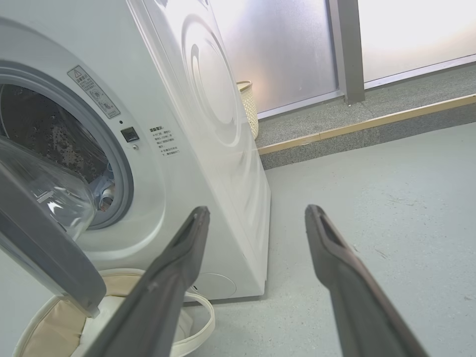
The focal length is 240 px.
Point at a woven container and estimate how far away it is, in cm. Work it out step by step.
Pixel: (248, 94)
Endpoints: (243, 80), (258, 129)
Size in pixels = √((258 − 243)² + (129 − 80)²) = 51 px
Real size ≈ 20.3 cm
Distance from the camera = focal length × real size ÷ size in pixels = 240 × 20.3 ÷ 51 = 95.5 cm
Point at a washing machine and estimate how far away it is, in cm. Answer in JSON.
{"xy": [93, 80], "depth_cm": 32.5}
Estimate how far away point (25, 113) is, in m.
0.529
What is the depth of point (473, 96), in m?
0.838
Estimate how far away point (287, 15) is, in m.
1.013
